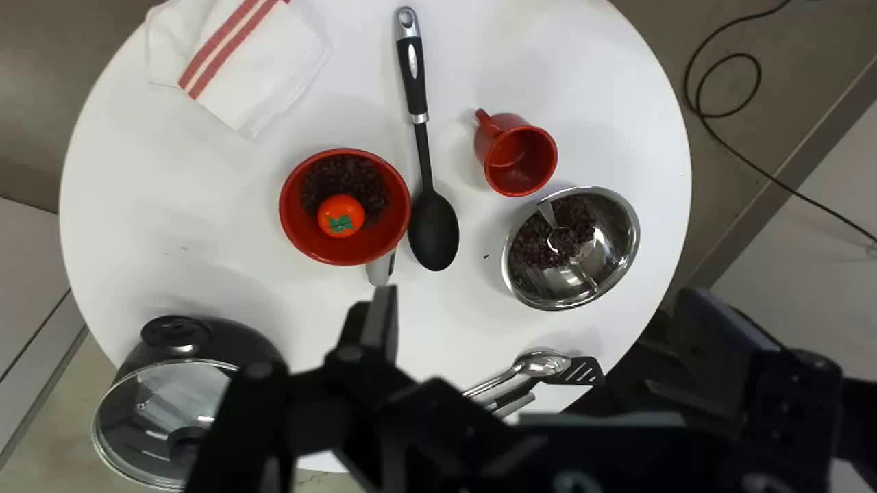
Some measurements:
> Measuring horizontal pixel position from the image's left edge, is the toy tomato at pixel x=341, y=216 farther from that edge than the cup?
no
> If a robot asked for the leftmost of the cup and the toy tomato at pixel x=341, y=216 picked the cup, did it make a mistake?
yes
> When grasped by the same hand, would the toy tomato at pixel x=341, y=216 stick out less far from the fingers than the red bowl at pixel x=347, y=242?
yes
